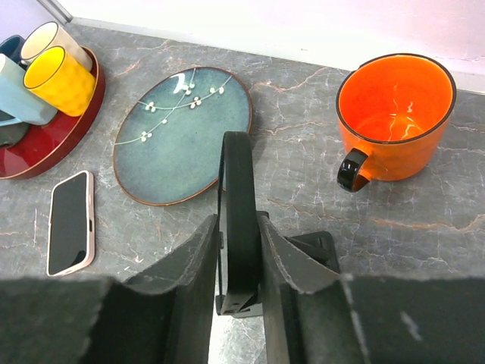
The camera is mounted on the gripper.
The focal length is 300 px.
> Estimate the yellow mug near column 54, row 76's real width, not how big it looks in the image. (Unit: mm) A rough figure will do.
111 millimetres
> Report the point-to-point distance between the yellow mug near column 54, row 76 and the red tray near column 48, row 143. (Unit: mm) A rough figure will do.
140 millimetres
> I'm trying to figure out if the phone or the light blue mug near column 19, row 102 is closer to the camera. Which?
the phone
